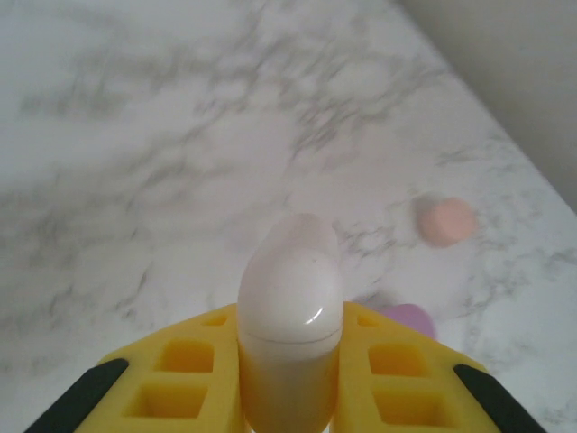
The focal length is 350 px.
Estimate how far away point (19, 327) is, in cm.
17.6
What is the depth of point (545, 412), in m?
0.298
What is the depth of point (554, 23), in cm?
49.0
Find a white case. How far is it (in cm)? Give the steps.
Pixel: (290, 298)
Endpoints: (238, 323), (343, 323)
Apparent span = 343 - 238 = 105 px
True span: about 2.0 cm
Depth = focal length * true span / apparent span = 350 * 2.0 / 105 = 6.7 cm
